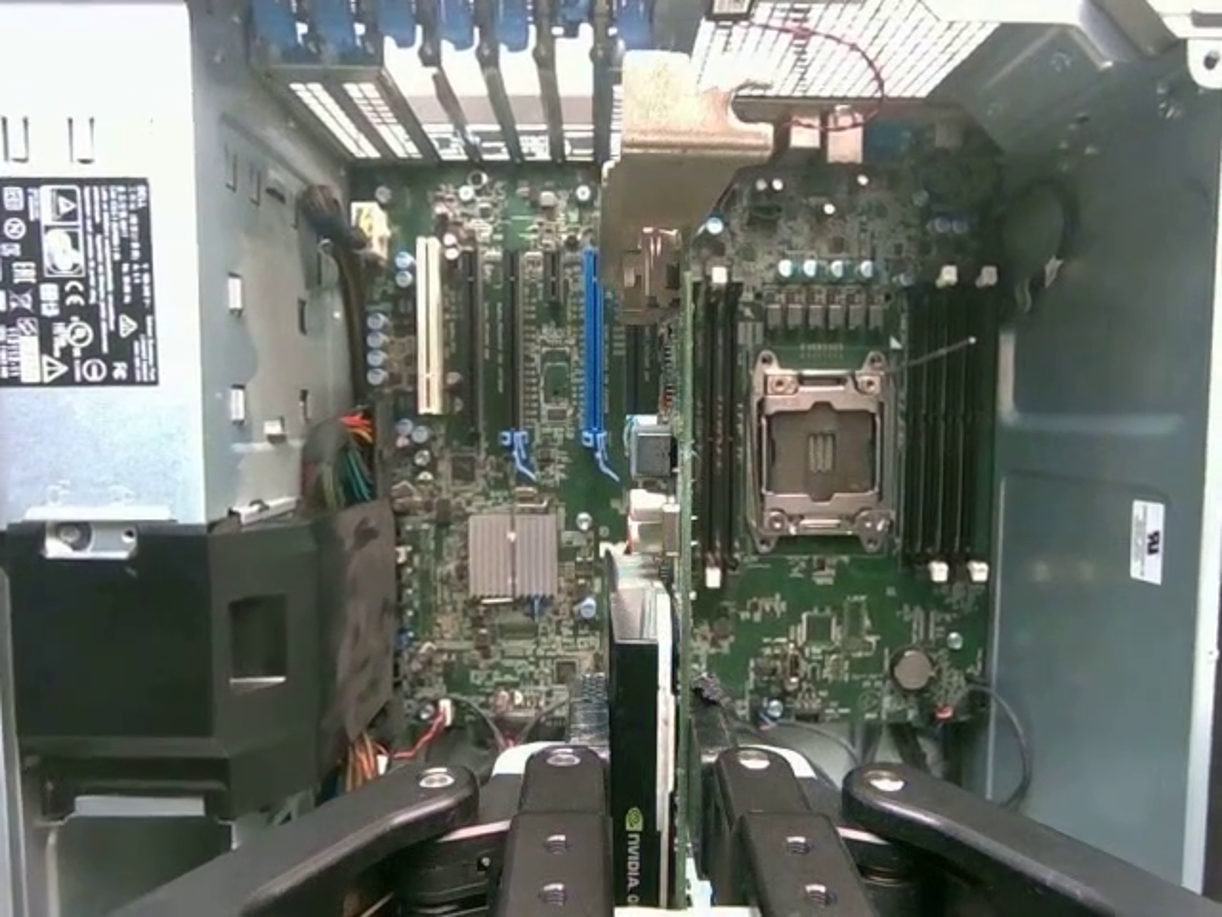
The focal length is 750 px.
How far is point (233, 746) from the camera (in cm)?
24.7
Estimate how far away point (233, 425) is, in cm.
25.9
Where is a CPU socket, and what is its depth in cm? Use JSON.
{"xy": [821, 469], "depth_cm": 38.4}
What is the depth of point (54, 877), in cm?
26.5
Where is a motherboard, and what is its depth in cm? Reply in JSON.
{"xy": [837, 392], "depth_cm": 38.0}
